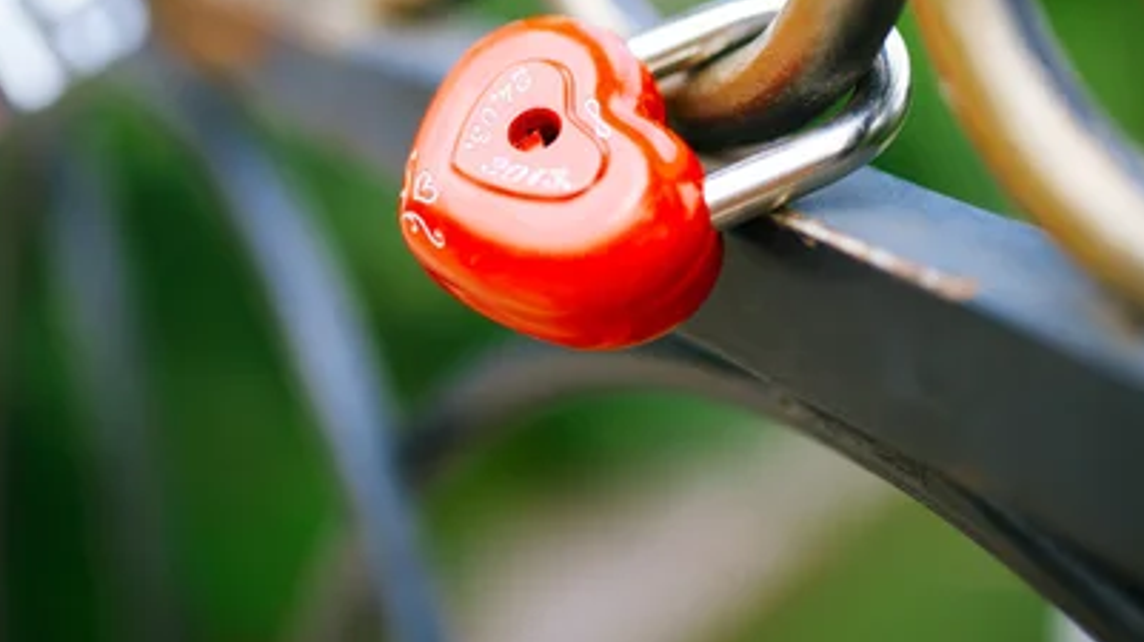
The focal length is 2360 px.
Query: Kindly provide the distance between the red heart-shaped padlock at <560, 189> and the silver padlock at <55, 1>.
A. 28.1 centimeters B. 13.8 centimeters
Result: B
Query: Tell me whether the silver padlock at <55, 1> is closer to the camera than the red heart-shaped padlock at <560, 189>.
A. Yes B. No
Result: B
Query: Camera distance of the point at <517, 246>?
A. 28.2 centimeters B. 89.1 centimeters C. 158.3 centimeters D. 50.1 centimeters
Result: A
